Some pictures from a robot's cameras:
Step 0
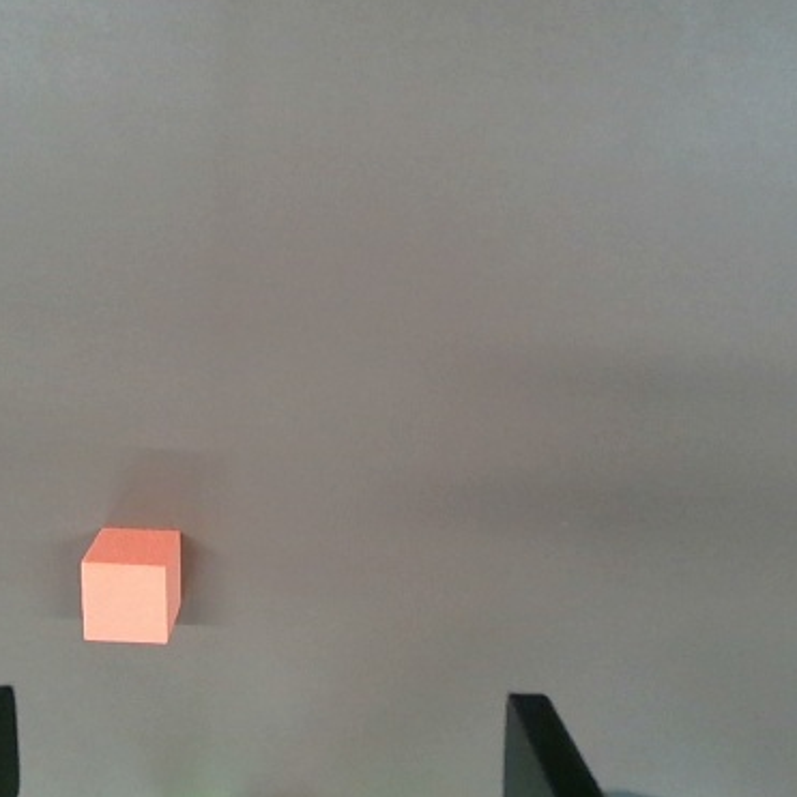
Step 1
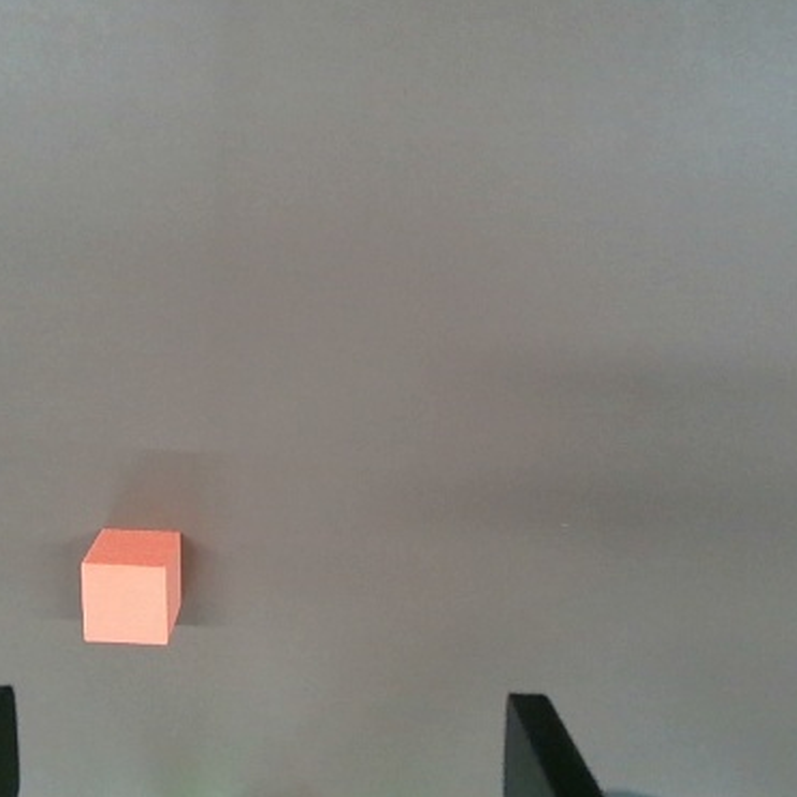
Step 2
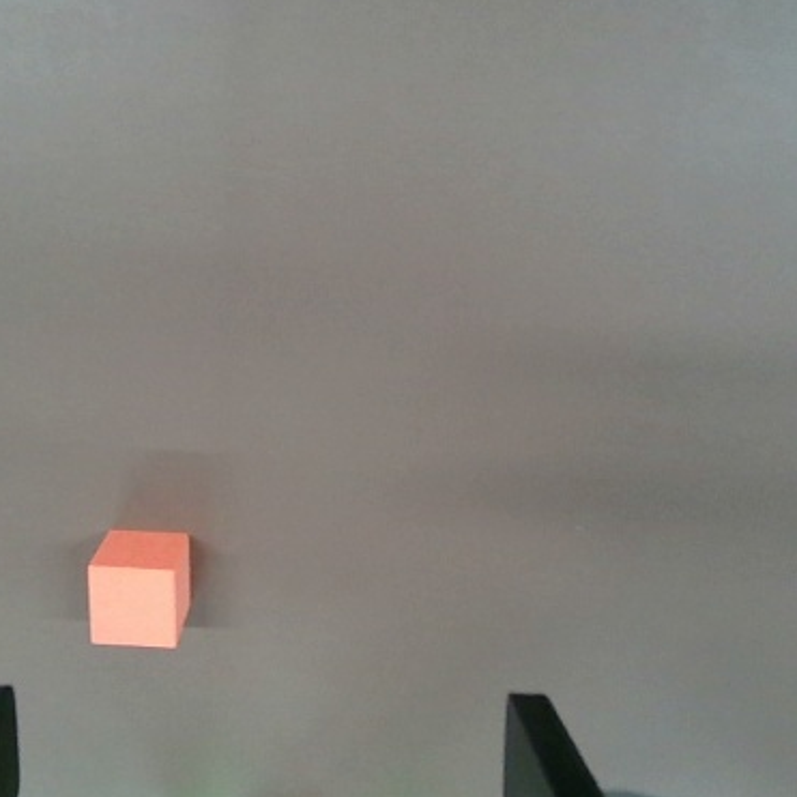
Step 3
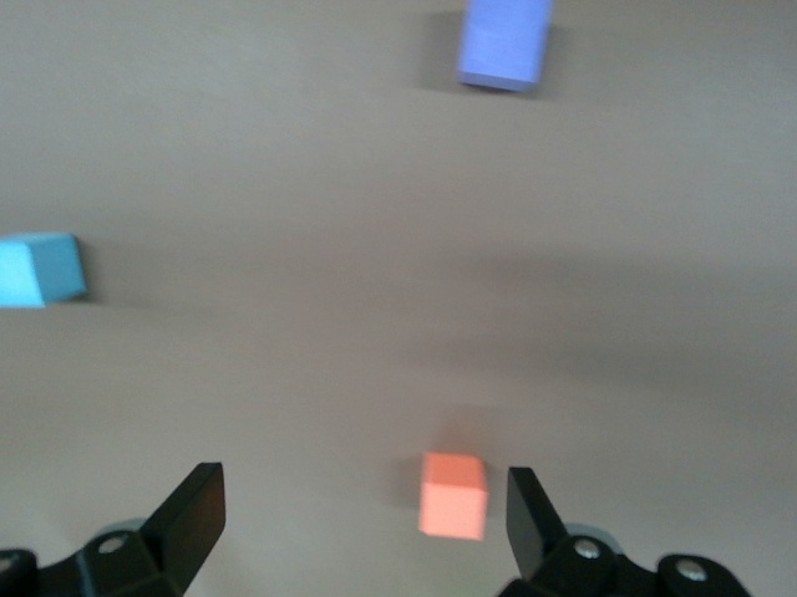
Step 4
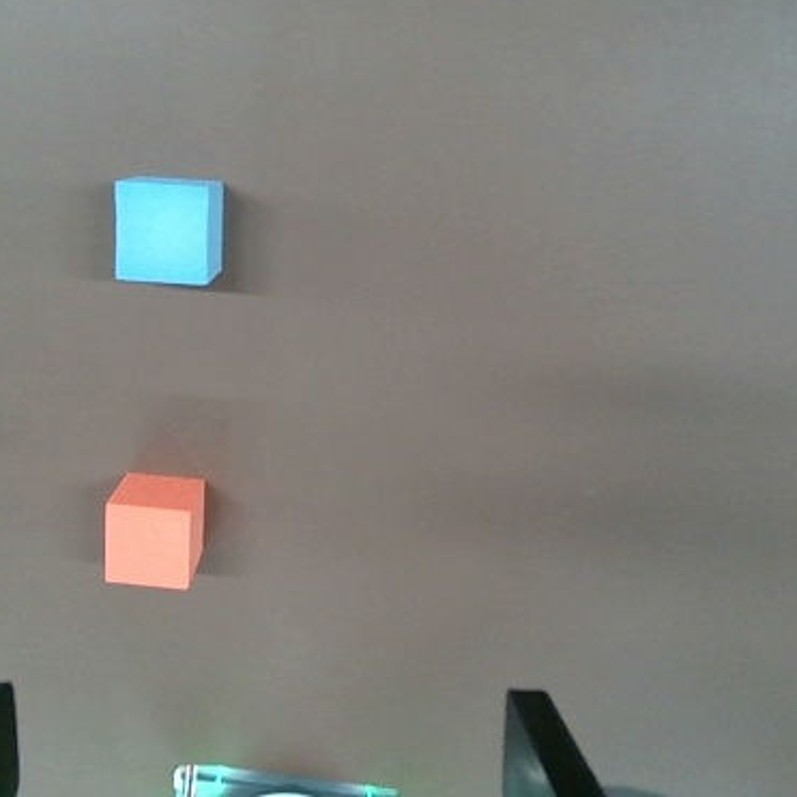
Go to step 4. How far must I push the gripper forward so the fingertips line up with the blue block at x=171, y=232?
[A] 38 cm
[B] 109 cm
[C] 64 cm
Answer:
[A]
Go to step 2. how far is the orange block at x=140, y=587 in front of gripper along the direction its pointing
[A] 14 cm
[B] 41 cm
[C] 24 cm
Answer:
[B]
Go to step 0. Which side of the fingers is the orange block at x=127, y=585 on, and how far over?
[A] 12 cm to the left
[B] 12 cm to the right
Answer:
[A]
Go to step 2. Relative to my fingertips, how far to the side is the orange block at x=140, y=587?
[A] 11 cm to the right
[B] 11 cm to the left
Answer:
[B]
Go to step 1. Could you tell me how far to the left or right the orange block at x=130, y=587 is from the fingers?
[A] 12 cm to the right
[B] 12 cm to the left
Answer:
[B]
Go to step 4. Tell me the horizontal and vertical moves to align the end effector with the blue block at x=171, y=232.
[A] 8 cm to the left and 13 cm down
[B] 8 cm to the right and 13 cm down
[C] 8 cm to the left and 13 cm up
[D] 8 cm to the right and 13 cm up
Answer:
[C]
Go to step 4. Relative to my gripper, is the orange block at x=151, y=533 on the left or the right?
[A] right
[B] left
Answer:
[B]
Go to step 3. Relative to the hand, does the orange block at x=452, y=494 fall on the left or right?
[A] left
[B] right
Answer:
[B]
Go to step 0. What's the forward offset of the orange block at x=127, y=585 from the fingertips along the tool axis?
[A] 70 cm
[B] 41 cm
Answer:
[B]
